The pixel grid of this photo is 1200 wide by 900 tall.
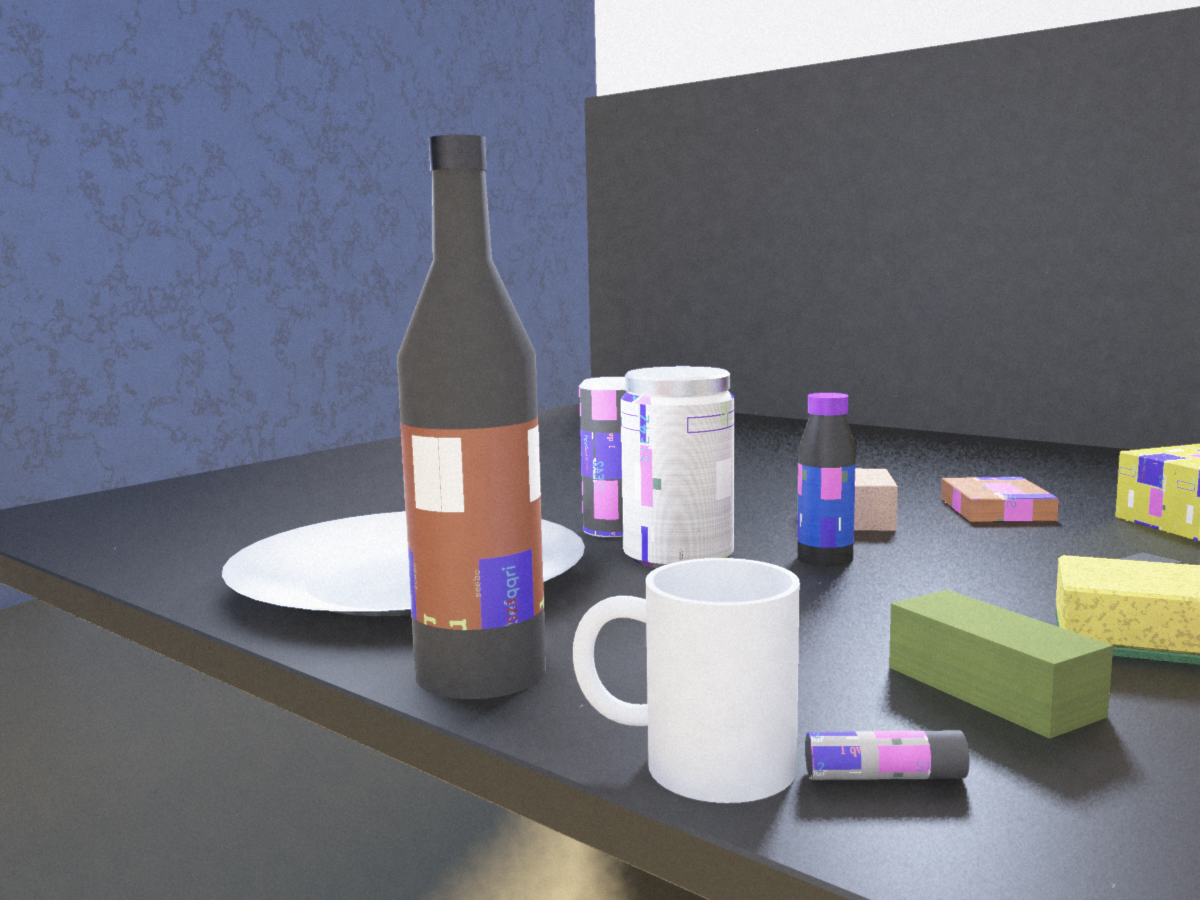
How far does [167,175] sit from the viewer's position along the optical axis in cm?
303.5

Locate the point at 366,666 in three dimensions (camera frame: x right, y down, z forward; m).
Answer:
(-0.139, 0.129, 0.623)

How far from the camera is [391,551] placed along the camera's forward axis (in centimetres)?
85.4

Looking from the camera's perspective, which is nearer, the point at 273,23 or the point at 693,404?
the point at 693,404

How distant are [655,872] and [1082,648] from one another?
0.800ft

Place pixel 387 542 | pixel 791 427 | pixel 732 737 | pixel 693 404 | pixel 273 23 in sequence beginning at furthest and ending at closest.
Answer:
pixel 273 23, pixel 791 427, pixel 387 542, pixel 693 404, pixel 732 737

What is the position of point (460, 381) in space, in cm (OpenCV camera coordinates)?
(-7.2, -3.6, 54.1)

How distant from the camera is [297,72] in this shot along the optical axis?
3.473m

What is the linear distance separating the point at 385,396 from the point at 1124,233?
3.132 meters

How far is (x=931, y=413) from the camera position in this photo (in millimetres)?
1383

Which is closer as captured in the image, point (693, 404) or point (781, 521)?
point (693, 404)

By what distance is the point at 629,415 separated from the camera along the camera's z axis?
2.609 ft

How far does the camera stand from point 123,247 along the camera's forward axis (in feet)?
9.575

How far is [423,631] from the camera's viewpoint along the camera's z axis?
1.899ft

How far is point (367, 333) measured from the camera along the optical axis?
12.712 feet

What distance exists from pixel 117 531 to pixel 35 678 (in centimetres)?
152.2

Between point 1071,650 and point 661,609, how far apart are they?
0.220 meters
